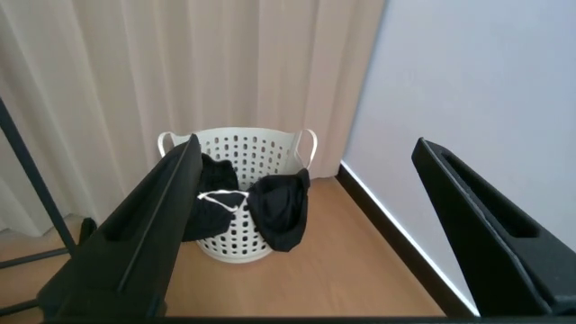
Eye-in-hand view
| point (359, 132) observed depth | 120 centimeters |
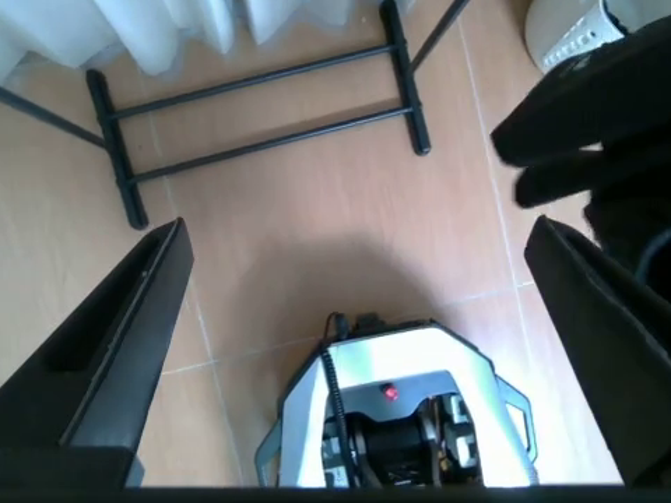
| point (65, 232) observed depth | 115 centimeters |
